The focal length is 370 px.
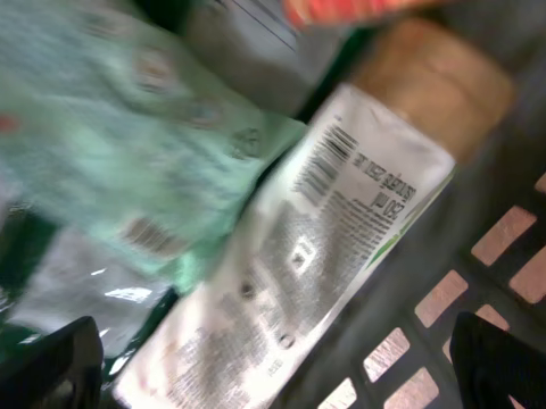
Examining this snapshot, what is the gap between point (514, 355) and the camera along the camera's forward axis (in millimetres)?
73

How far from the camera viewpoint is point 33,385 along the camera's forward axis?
7.0 cm

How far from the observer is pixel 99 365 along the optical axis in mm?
96

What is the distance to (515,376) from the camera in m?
0.069

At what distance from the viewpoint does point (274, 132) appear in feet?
0.463
